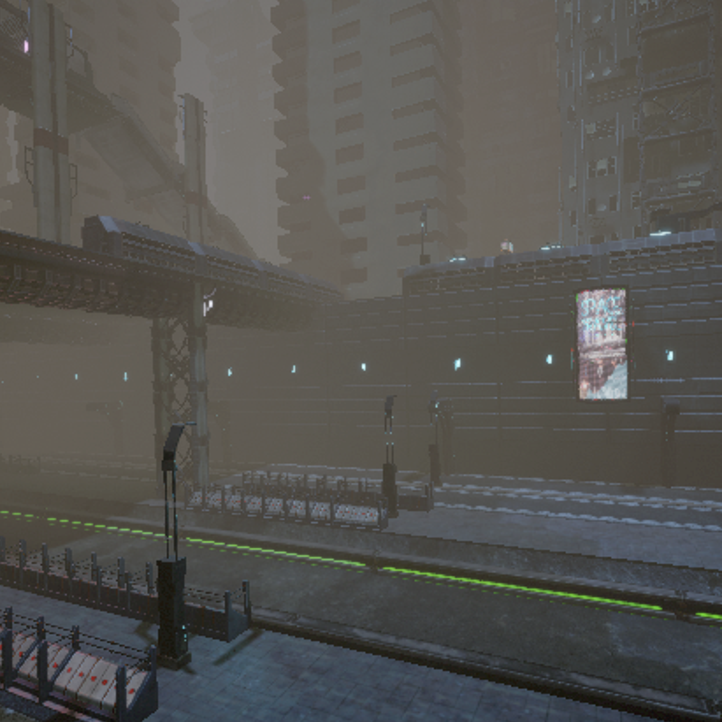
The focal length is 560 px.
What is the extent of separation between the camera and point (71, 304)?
76.3ft

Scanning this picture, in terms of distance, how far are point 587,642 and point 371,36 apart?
182ft

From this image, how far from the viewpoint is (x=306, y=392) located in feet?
137

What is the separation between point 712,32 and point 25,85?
46.6 meters

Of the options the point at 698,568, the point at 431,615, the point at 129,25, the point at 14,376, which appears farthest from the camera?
the point at 129,25

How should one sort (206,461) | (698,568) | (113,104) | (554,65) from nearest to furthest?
(698,568) → (206,461) → (113,104) → (554,65)

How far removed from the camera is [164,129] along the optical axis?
6386 centimetres

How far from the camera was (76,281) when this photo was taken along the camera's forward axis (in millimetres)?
22108

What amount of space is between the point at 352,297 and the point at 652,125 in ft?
90.0

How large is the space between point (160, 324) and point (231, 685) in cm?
2279

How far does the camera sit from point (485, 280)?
37.4 metres

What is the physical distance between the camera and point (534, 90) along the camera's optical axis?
81.6 metres

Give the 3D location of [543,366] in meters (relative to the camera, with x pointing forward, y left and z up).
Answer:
(35.84, -10.93, -0.40)

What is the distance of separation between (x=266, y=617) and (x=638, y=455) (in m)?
25.7

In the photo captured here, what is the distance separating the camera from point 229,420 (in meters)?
44.4

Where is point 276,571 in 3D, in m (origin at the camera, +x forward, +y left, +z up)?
(22.04, 3.45, -8.49)

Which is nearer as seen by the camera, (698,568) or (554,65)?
(698,568)

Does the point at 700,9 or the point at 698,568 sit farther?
the point at 700,9

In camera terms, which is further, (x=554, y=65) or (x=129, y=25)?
(x=554, y=65)

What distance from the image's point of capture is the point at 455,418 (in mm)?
37640

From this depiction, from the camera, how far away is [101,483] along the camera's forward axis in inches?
1385

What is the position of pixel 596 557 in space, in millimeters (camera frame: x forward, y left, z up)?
(20886, -8257, -7056)

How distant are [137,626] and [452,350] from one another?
27440mm
